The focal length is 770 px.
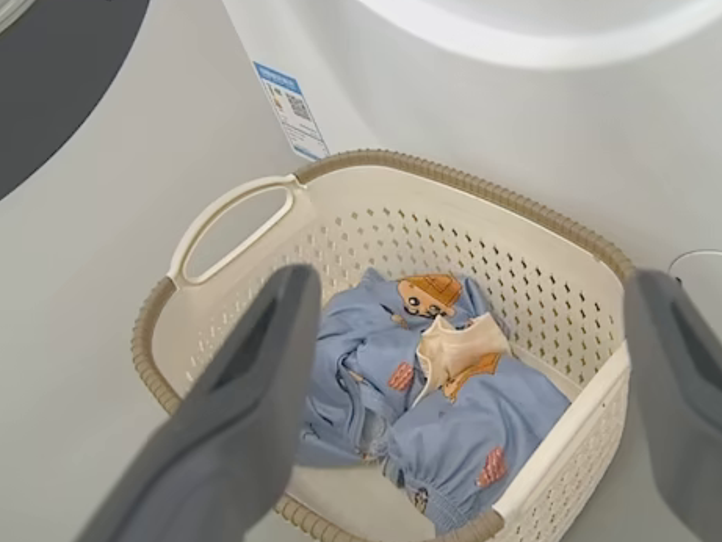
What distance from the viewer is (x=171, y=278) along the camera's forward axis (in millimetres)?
506

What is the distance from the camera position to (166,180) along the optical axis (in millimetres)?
819

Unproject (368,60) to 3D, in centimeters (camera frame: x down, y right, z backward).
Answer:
(-14.6, 0.6, -53.1)

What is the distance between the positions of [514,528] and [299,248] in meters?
0.269

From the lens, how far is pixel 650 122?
37.7cm

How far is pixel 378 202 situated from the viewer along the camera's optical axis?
0.560 meters

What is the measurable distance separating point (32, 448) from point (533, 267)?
0.404 meters

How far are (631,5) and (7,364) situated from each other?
589 mm

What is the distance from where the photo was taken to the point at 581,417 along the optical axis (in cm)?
34.9

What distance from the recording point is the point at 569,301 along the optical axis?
0.473 m

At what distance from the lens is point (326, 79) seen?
594 mm

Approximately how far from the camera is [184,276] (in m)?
0.512

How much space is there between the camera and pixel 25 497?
1.987 feet

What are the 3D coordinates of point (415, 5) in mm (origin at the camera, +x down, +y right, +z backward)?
(-165, 34, -469)

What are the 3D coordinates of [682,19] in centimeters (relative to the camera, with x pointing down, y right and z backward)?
(-11.0, 14.2, -32.2)
